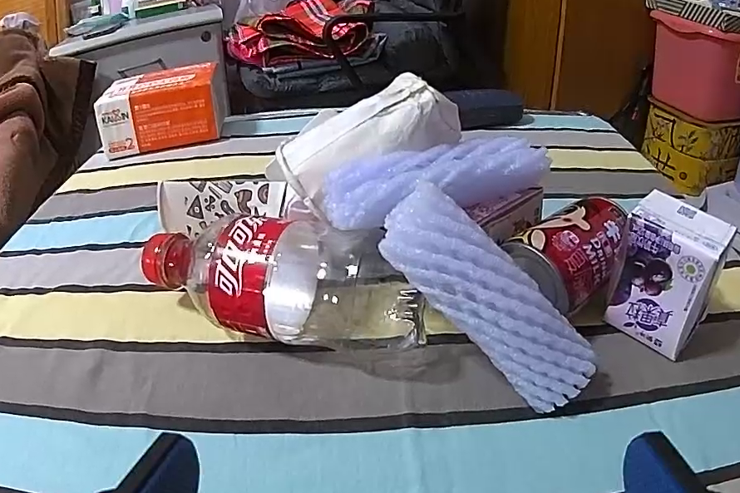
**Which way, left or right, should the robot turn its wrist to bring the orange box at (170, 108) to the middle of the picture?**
left

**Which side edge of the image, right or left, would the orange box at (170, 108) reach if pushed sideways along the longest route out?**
right

